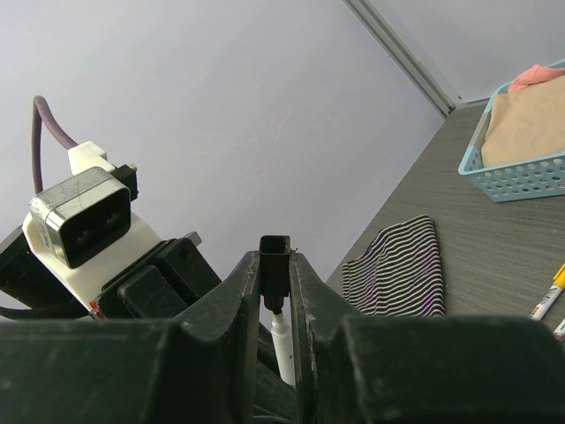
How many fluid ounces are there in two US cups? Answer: 16 US fluid ounces
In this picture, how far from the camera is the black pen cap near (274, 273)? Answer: About 13.8cm.
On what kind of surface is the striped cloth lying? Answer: It is lying on a dark grey-brown tabletop with a wood-like appearance.
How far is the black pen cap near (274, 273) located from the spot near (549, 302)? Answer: About 40.6cm.
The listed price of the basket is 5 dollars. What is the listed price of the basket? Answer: The listed price of the basket is 5 dollars.
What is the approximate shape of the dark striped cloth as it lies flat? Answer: Roughly rectangular
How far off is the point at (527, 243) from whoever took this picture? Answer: About 46.6cm.
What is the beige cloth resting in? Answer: The beige cloth is resting in a light blue basket.
